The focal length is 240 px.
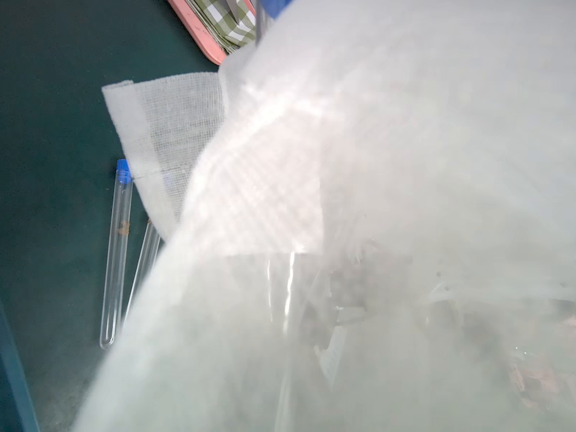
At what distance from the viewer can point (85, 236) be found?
0.20m

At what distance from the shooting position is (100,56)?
9.41 inches

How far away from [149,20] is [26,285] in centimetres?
31.7

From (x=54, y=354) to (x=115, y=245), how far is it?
8.4cm

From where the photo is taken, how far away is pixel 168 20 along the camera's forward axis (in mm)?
321

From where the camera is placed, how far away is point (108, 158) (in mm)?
224

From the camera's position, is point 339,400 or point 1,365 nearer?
point 1,365

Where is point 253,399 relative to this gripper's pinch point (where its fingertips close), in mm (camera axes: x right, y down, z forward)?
(-19, 78, 83)

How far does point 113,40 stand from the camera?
253 mm

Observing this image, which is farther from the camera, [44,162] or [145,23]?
[145,23]

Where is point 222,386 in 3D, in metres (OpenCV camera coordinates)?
(-0.047, 0.112, 0.171)

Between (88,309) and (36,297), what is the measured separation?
3.5 centimetres

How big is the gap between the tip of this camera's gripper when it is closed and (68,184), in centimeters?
22.1

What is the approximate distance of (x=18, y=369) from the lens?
0.376ft

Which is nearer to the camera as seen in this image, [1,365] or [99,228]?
[1,365]

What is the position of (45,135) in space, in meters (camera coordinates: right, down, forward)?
(-0.207, -0.064, 0.190)

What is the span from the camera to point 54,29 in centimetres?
21.1

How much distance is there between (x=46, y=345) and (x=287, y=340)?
177 mm

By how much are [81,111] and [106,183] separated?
0.225 ft

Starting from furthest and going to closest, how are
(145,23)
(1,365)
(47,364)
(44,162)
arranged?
1. (145,23)
2. (44,162)
3. (47,364)
4. (1,365)

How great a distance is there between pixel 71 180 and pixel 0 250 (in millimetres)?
68

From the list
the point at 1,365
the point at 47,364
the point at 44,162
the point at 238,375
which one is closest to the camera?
the point at 238,375

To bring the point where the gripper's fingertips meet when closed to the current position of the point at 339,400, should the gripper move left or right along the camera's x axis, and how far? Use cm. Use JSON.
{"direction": "right", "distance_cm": 4.6}

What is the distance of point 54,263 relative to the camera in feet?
0.59

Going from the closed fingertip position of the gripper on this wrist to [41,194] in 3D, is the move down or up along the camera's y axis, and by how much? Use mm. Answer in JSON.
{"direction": "up", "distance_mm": 64}

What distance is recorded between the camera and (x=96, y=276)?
0.20m

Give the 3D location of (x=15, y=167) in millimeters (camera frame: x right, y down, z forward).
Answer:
(-212, -35, 172)
